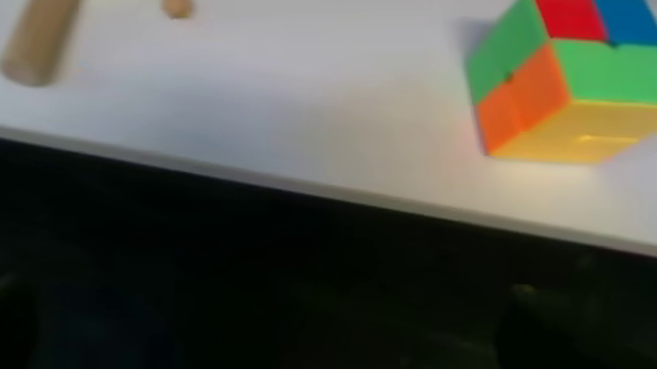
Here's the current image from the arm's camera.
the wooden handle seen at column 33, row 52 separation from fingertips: 13.8 centimeters
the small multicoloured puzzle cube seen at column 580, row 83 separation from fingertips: 13.2 centimeters
